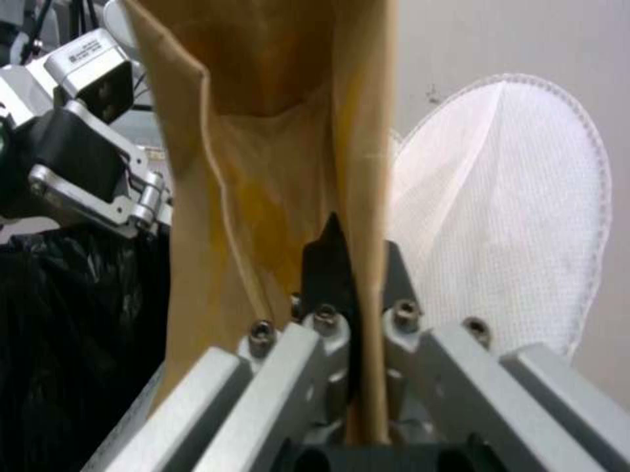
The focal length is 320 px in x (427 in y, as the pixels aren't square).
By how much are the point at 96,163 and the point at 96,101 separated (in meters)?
0.045

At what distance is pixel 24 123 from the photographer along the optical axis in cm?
16.0

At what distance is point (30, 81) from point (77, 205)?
0.185ft

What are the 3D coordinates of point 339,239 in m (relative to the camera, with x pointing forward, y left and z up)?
(0.124, -0.009, -0.001)

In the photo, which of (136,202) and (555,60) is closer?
(136,202)

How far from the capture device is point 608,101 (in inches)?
30.43

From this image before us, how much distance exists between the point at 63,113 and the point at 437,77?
46.73 inches

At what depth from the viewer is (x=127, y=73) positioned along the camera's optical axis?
213 mm

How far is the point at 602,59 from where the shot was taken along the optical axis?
2.563 feet

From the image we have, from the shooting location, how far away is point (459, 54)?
106.8 centimetres

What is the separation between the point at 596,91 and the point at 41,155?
107.2 centimetres

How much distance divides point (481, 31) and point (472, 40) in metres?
0.031

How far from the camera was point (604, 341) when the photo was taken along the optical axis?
779 mm

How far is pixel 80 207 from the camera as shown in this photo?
168 mm

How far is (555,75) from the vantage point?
855 mm

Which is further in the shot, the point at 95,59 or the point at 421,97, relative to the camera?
the point at 421,97

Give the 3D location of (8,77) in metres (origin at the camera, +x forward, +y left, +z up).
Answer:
(0.164, 0.159, 0.062)

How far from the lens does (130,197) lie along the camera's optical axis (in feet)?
0.595

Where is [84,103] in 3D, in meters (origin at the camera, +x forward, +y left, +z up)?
(0.185, 0.135, 0.059)

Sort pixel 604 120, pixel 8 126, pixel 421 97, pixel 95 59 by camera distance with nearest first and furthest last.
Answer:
pixel 8 126 → pixel 95 59 → pixel 604 120 → pixel 421 97

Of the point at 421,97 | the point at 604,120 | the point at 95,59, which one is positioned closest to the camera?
the point at 95,59

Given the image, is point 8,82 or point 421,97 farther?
point 421,97

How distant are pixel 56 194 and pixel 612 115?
105.9 cm
